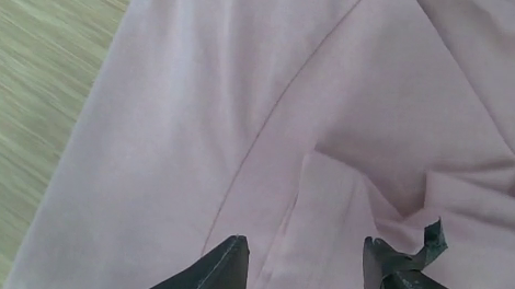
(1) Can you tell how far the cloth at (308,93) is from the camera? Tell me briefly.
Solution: Looks like 7.7 in.
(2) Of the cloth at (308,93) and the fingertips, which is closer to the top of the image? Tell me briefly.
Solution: The cloth at (308,93) is nearer the top of the image than the fingertips.
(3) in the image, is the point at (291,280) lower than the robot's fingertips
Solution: Yes.
